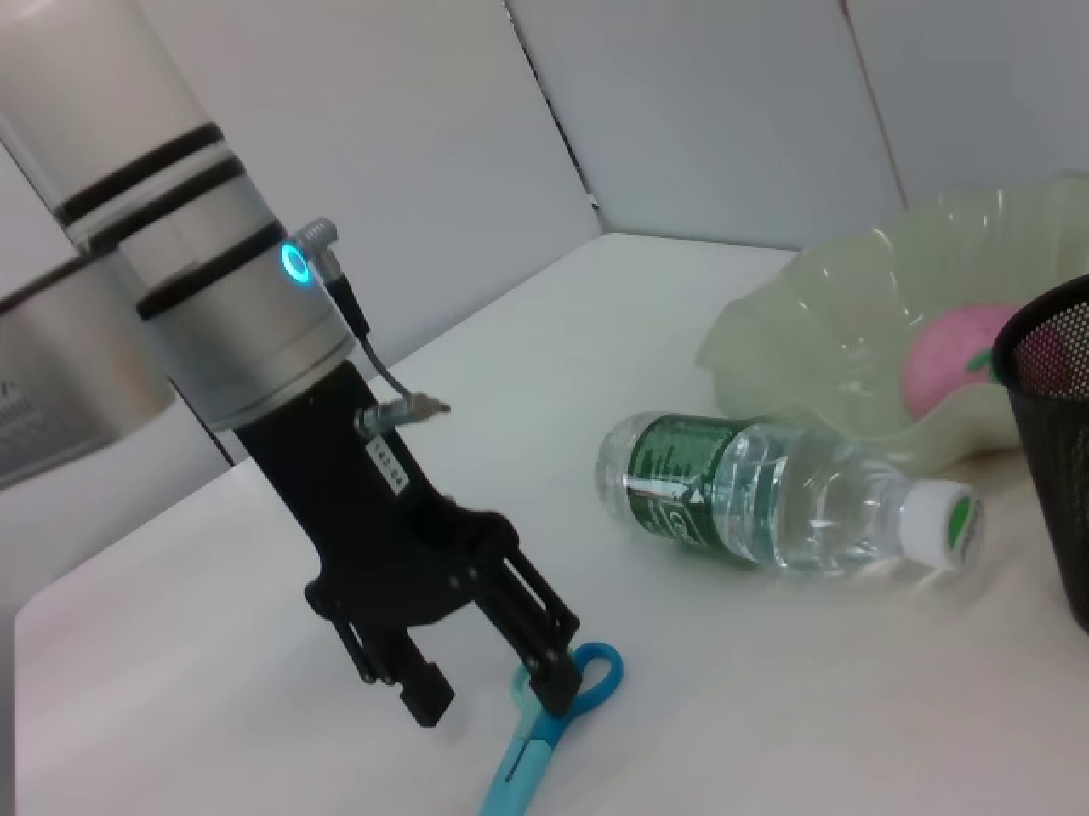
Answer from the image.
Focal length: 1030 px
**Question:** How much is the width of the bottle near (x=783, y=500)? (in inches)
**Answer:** 2.4

